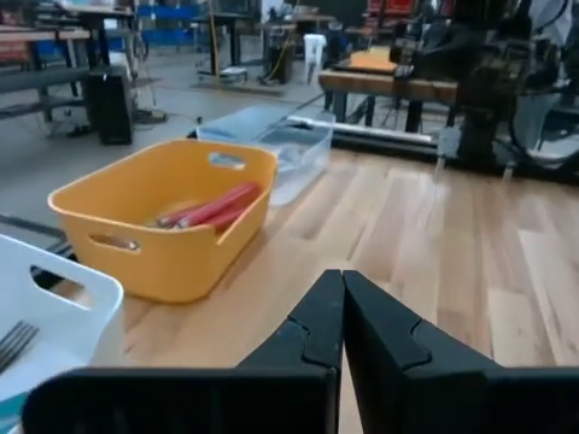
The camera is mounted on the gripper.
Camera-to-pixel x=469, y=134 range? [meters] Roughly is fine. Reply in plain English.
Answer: Looks like 0.63 metres.
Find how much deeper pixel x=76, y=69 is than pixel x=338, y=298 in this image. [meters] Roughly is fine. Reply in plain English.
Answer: It's 3.37 metres farther away.
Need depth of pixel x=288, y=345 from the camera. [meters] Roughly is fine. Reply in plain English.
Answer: The depth is 0.06 metres.
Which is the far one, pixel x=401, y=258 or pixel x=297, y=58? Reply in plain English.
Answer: Pixel x=297, y=58 is the farther one.
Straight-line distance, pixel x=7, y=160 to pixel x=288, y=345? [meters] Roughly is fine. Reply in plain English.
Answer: That's roughly 3.62 metres.
